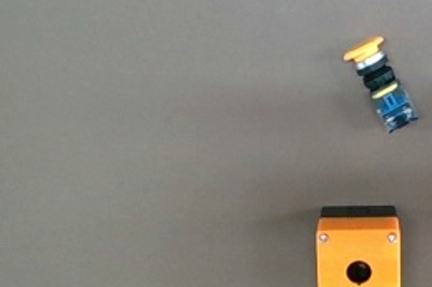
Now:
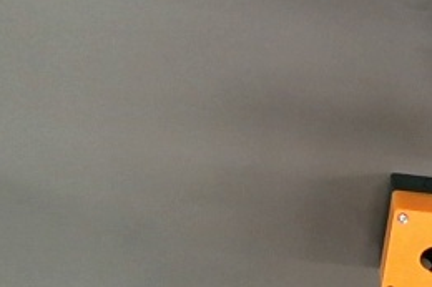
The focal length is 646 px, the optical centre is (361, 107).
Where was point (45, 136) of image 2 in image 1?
[25, 214]
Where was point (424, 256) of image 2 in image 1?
[350, 271]
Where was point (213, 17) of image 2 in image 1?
[151, 92]
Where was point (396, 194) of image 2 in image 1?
[321, 222]
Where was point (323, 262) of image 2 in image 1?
out of view
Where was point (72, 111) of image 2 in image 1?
[45, 189]
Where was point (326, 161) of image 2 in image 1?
[263, 203]
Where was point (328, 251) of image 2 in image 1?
[278, 286]
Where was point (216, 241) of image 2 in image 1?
out of view
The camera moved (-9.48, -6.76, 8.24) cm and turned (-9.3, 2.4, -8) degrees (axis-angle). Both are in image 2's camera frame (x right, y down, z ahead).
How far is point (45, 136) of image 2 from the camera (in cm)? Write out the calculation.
In image 1: (25, 214)
Lens distortion: small
Without the rotation = (25, 214) rotated by (9.3, -2.4, 8) degrees = (-12, 60)
Disparity in y = 60 − 136 = -76 px
Pixels from centre = 60 − 107 = -47 px
Depth = (focal length × move down − pixels from centre × move ahead) / disparity = (646 × (-6.76) − (-47) × 8.24) / (-76) = (-4366.96 − (-387.28)) / (-76) = -3979.68 / (-76) = 52.4 cm
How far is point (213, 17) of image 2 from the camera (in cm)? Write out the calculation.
In image 1: (151, 92)
Lens distortion: small
Without the rotation = (151, 92) rotated by (9.3, -2.4, 8) degrees = (128, -47)
Disparity in x = 128 − 213 = -85 px
Pixels from centre = 128 − 361 = -233 px
Depth = (focal length × move right − pixels from centre × move ahead) / disparity = (646 × (-9.48) − (-233) × 8.24) / (-85) = (-6124.08 − (-1919.92)) / (-85) = -4204.16 / (-85) = 49.5 cm
